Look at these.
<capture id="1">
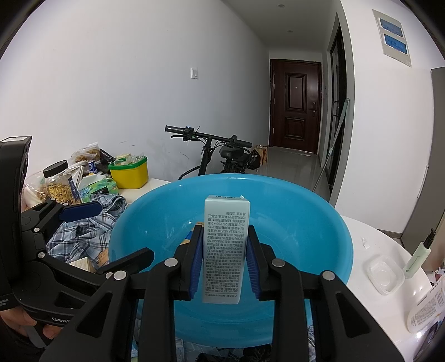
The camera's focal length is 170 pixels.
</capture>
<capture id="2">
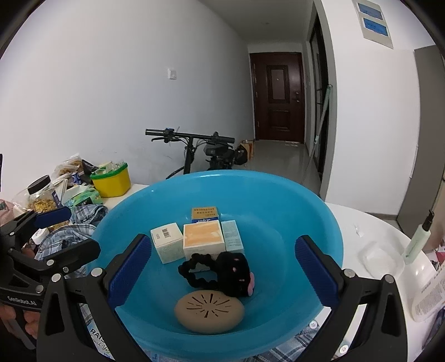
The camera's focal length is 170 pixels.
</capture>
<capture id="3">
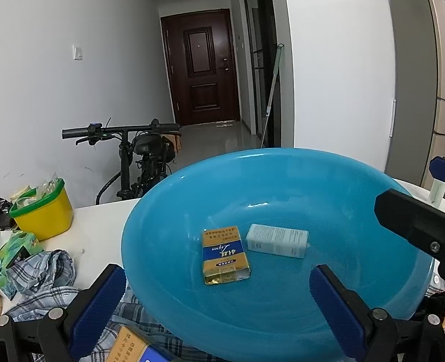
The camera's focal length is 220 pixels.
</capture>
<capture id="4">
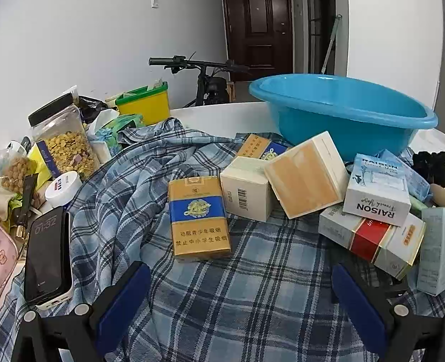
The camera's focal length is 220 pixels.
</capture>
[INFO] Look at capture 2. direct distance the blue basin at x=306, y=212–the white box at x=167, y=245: 0.7 ft
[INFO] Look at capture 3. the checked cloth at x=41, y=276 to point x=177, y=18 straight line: 13.8 ft
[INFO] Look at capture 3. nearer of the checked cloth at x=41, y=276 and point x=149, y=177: the checked cloth at x=41, y=276
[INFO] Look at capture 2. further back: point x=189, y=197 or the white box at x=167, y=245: point x=189, y=197
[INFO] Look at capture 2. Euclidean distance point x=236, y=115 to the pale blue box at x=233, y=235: 8.7 ft
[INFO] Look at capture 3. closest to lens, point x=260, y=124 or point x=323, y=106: point x=323, y=106
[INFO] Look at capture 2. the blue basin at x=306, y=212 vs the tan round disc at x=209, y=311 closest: the tan round disc
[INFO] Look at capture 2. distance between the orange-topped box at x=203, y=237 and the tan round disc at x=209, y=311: 0.4 ft
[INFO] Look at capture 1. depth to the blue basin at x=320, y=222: 0.8 ft
